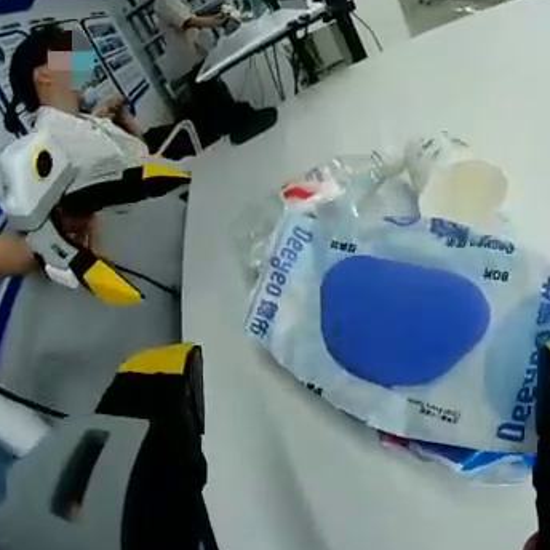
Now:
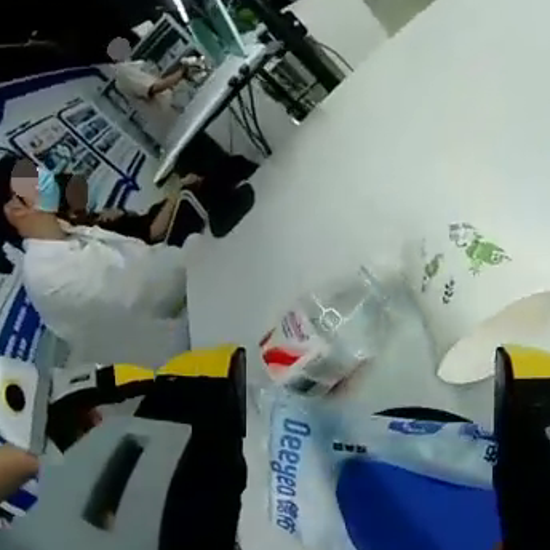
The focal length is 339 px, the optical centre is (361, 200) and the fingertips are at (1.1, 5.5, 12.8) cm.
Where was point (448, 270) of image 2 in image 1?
[438, 145]
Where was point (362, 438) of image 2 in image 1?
[355, 236]
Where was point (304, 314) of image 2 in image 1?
[327, 168]
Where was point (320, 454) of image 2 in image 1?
[316, 255]
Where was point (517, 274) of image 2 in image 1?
[478, 154]
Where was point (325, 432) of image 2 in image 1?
[325, 235]
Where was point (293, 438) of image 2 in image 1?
[297, 241]
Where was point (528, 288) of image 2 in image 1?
[484, 159]
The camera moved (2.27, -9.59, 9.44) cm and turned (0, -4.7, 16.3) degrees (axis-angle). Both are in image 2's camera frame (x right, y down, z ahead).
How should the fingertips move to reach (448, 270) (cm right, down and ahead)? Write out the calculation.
In image 1: (438, 145)
Lens distortion: small
Corrected for the turn = (438, 145) rotated by (0, 4.7, -16.3) degrees = (448, 120)
Parallax in y = 120 - 270 = -150 px
Pixels from centre = 120 - 200 = -80 px
Depth = (focal length * move down - pixels from centre * move ahead) / parallax = (339 * (-9.59) - (-80) * 9.44) / (-150) = (-3251.01 - (-755.2)) / (-150) = -2495.81 / (-150) = 16.6 cm
Right of the camera ≈ 4.5 cm
Down from the camera ≈ 3.6 cm
Offset = (right, down, depth) - fingertips = (4.5, 3.6, 16.6) - (1.1, 5.5, 12.8) = (3.4, -1.9, 3.8) cm
Would the fingertips close on that exact spot? no
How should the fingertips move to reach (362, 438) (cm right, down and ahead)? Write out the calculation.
In image 1: (355, 236)
Lens distortion: too large to triangulate
Estimated depth ≈ 13.5 cm
Right of the camera ≈ 0.0 cm
Down from the camera ≈ 11.6 cm
Offset = (right, down, depth) - fingertips = (0.0, 11.6, 13.5) - (1.1, 5.5, 12.8) = (-1.1, 6.1, 0.7) cm
Would the fingertips close on that exact spot? no
